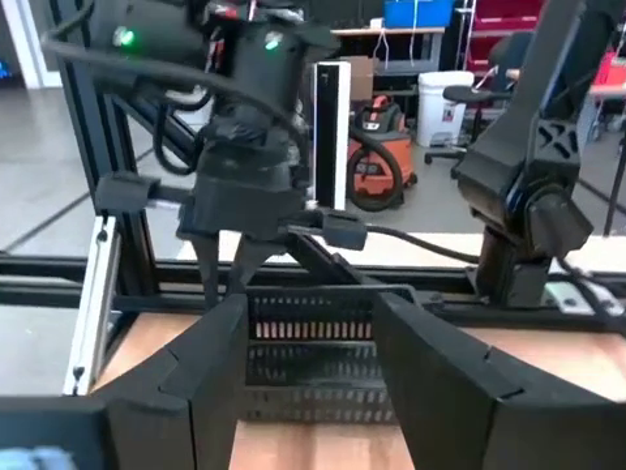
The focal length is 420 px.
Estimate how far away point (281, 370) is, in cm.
33.6
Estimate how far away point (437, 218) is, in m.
2.357
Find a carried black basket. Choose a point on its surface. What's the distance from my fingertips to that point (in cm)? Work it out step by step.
Where the fingertips would meet: at (308, 309), depth: about 10.9 cm
Carried black basket: at (291, 357), depth: about 34.7 cm
Forward = object depth - fingertip depth = 34.7 - 10.9 = 23.8 cm
Right of the fingertips: about 0.9 cm
Down from the fingertips: about 8.0 cm
Distance = sqrt(forward^2 + right^2 + down^2) = sqrt(23.8^2 + 0.9^2 + 8.0^2) = 25.1 cm
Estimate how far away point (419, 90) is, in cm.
328.5
